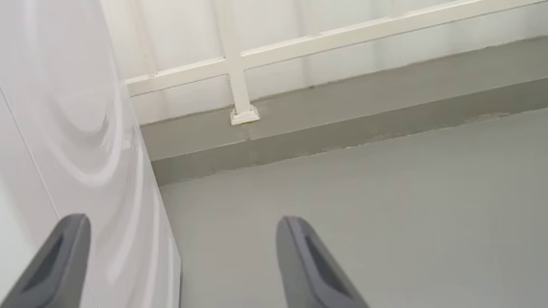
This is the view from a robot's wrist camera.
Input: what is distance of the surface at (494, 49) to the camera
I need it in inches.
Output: Estimated at 56.0 in.
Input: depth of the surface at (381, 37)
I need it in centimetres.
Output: Depth: 125.9 cm.
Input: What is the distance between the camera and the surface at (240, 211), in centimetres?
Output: It's about 103.2 cm away.
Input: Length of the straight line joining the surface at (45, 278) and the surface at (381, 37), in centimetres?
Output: It's about 125.2 cm.
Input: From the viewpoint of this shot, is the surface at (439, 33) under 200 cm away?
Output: yes
